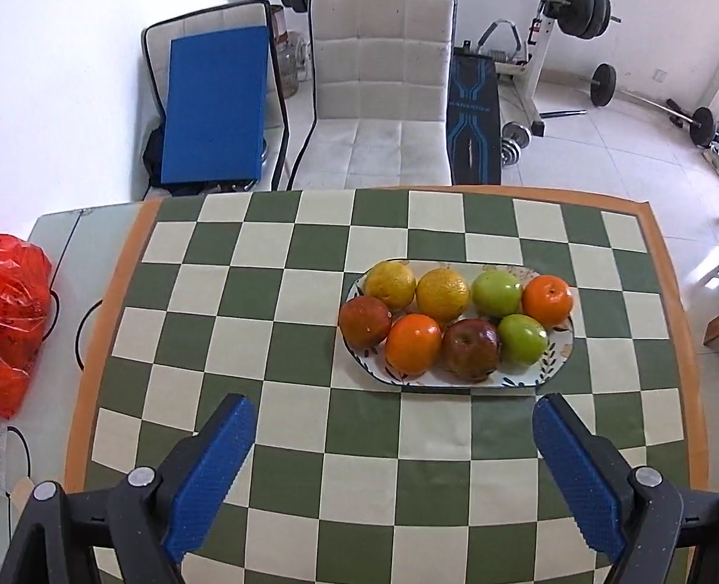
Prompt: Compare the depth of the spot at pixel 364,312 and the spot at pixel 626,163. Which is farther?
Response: spot at pixel 626,163

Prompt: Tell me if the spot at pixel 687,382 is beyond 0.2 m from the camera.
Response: yes

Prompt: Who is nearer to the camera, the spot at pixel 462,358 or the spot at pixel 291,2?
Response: spot at pixel 462,358

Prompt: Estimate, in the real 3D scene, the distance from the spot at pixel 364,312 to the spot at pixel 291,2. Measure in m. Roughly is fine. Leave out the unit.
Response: 1.6

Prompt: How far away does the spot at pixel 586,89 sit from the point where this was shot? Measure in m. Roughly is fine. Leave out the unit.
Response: 1.9

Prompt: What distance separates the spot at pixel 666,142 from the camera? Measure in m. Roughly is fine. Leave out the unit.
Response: 1.7

